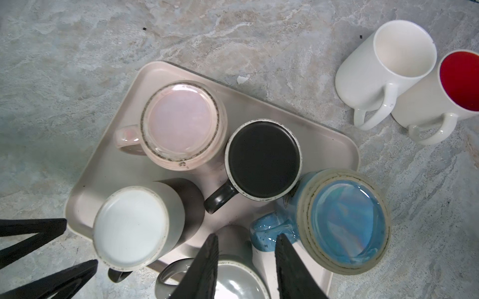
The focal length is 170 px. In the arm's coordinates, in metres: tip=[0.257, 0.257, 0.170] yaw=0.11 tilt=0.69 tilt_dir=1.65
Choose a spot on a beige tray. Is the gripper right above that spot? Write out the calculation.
Beige tray: pixel (337, 144)
Where the gripper would land: (242, 209)
Gap right in the image ≈ 0.158 m
Gap up in the image ≈ 0.097 m
Image right, in the arm's axes = (cos(yaw), sin(yaw)) = (cos(0.11), sin(0.11)) = (0.994, 0.110)
Image up, in the arm's axes = (-sin(yaw), cos(yaw)) = (-0.110, 0.994)
Move = gap right × image right + gap up × image up = 0.158 × (0.994, 0.110) + 0.097 × (-0.110, 0.994) = (0.146, 0.114) m
New position = tip + move = (0.257, 0.257) + (0.146, 0.114) = (0.403, 0.371) m
Distance to move = √(0.146² + 0.114²) = 0.185 m
Lined up (within 0.02 m)? 0.185 ≥ 0.02, so no
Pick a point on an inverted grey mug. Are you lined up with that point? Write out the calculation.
Inverted grey mug: pixel (232, 281)
Where the gripper would land: (242, 209)
Gap right in the image ≈ -0.010 m
Gap up in the image ≈ -0.041 m
Image right, in the arm's axes = (cos(yaw), sin(yaw)) = (cos(0.11), sin(0.11)) = (0.994, 0.110)
Image up, in the arm's axes = (-sin(yaw), cos(yaw)) = (-0.110, 0.994)
Move = gap right × image right + gap up × image up = -0.010 × (0.994, 0.110) + (-0.041) × (-0.110, 0.994) = (-0.005, -0.042) m
New position = tip + move = (0.257, 0.257) + (-0.005, -0.042) = (0.252, 0.215) m
Distance to move = √((-0.005)² + (-0.042)²) = 0.042 m
Lined up (within 0.02 m)? 0.042 ≥ 0.02, so no
